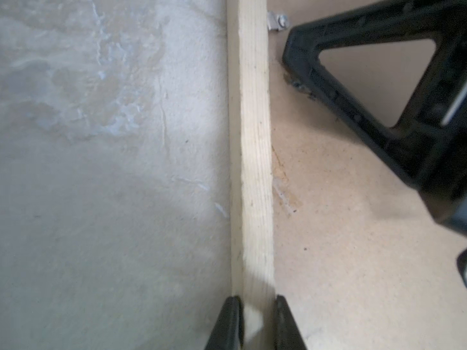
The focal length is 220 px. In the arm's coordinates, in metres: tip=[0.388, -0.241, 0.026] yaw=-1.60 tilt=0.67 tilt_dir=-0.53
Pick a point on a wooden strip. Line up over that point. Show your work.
Wooden strip: at (255, 230)
Spot straight below the gripper: (254, 310)
Gap right in the image ~ 0.000 m
Gap up in the image ~ 0.032 m
Image right, in the arm's axes = (cos(yaw), sin(yaw)) = (cos(-1.60), sin(-1.60)) = (-0.029, -1.000)
Image up, in the arm's axes = (-sin(yaw), cos(yaw)) = (1.000, -0.029)
Move = gap right * image right + gap up * image up = 0.000 * (-0.029, -1.000) + 0.032 * (1.000, -0.029) = (0.032, -0.001) m
Goal = tip + move = (0.388, -0.241) + (0.032, -0.001) = (0.420, -0.242) m
Length of the move = sqrt(0.032**2 + (-0.001)**2) = 0.032 m
Lined up before moving (within 0.02 m)? 0.032 >= 0.02, so no
